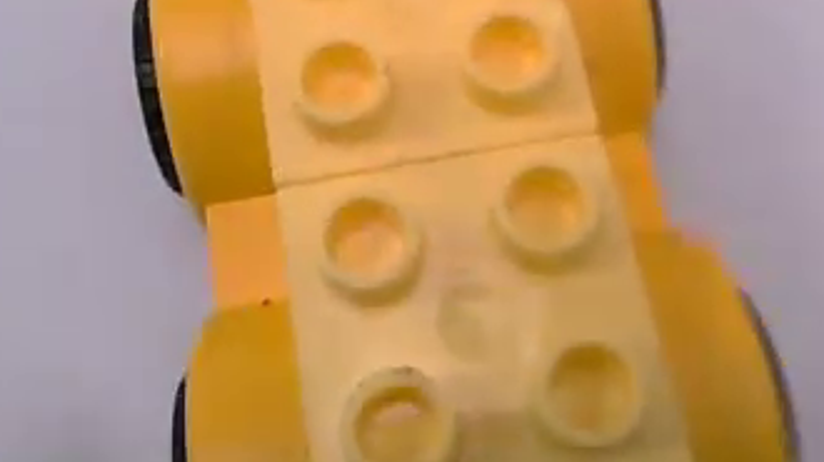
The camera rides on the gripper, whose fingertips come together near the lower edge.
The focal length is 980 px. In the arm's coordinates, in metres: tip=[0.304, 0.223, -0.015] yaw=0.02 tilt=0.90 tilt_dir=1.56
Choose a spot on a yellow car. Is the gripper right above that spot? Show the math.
Yellow car: at (465, 315)
Going straight down, the gripper lands at: (452, 458)
Error right in the picture ≈ 0.000 m
Error up in the picture ≈ 0.011 m
Picture right, in the arm's axes = (cos(yaw), sin(yaw)) = (cos(0.02), sin(0.02)) = (1.000, 0.020)
Picture up, in the arm's axes = (-sin(yaw), cos(yaw)) = (-0.020, 1.000)
Move = error right × picture right + error up × picture up = 0.000 × (1.000, 0.020) + 0.011 × (-0.020, 1.000) = (0.000, 0.011) m
Target = tip + move = (0.304, 0.223) + (0.000, 0.011) = (0.304, 0.234) m
Distance to move = √(0.000² + 0.011²) = 0.011 m
Lined up (within 0.02 m)? 0.011 < 0.02, so yes
